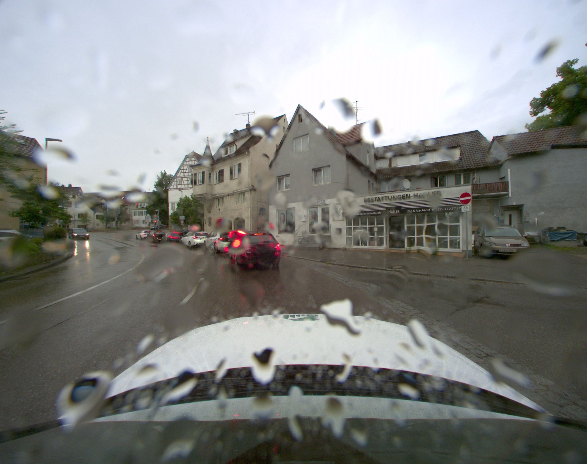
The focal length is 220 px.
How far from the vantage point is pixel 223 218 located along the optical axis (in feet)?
83.3

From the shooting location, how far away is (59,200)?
546 inches

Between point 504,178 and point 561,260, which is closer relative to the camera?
point 561,260

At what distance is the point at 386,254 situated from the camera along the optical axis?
12.1 m

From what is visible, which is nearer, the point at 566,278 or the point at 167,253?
the point at 566,278

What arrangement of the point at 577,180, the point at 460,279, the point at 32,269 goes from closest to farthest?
the point at 460,279
the point at 32,269
the point at 577,180

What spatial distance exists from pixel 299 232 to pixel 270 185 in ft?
17.9

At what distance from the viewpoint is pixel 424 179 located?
21766 mm

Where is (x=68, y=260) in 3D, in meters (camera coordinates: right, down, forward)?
(-13.13, 1.68, 12.58)

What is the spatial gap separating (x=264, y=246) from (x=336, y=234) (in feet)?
29.0

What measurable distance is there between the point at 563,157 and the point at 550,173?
127 centimetres

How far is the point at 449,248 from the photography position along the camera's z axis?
38.5 feet

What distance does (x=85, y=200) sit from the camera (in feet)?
240

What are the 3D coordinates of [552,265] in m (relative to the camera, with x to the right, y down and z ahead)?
(10.59, 1.43, 9.11)

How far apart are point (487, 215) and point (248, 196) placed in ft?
72.9

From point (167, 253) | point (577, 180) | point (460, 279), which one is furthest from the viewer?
point (577, 180)

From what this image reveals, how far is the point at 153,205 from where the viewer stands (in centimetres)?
6979

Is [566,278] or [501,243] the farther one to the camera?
[501,243]

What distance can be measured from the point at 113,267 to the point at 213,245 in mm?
5809

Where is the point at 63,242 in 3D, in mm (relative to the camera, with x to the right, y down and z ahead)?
(-15792, 826, 14840)

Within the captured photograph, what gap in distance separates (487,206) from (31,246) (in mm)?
31154

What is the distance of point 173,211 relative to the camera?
43169 mm

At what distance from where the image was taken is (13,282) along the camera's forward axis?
361 inches
